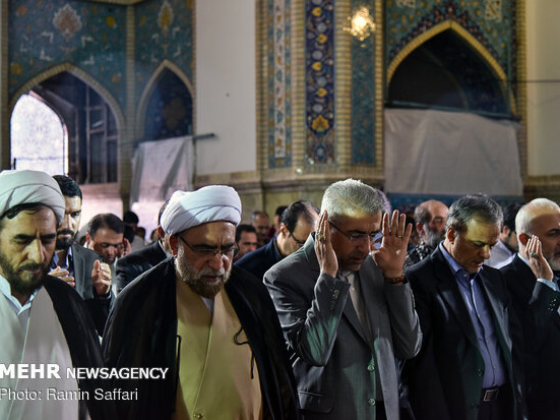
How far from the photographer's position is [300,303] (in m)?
3.26

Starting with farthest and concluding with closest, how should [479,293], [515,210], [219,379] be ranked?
[515,210], [479,293], [219,379]

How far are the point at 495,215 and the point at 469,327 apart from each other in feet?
1.68

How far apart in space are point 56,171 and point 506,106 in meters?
8.44

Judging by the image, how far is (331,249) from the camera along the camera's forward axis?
124 inches

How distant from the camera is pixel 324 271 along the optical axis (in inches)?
123

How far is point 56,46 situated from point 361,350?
11796 mm

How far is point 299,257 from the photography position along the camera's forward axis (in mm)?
3364

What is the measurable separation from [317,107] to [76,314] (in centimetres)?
866

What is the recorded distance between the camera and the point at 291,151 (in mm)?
10944

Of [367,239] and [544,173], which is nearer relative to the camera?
[367,239]

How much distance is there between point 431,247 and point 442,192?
5.86 m

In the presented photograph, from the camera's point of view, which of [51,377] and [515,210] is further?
[515,210]

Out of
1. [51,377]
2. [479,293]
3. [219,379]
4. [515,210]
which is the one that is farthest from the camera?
[515,210]

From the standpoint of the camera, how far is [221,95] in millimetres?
12217

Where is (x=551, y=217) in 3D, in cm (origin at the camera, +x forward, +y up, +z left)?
(432, -4, -136)

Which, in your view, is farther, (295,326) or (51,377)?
(295,326)

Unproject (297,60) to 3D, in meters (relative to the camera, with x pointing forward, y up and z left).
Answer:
(10.79, 1.86, -0.21)

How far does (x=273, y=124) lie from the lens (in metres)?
11.3

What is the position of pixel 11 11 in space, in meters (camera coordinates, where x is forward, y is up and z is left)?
(13.59, 3.09, 4.18)

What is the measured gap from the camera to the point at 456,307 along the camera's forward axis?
12.0 feet

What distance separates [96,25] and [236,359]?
1225 cm

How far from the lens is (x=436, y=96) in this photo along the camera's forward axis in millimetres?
13154
